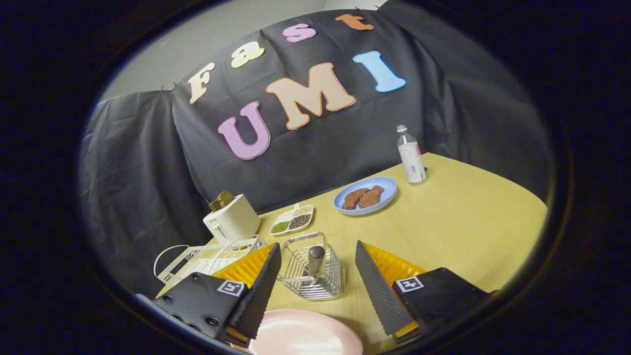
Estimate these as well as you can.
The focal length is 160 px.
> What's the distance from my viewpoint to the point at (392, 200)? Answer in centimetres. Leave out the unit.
41.3
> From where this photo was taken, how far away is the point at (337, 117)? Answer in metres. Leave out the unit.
0.700
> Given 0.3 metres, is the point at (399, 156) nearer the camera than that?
no
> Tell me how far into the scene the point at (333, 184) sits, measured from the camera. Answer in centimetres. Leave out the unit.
81.3
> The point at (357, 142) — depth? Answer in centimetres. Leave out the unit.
72.3
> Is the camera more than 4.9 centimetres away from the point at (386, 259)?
yes
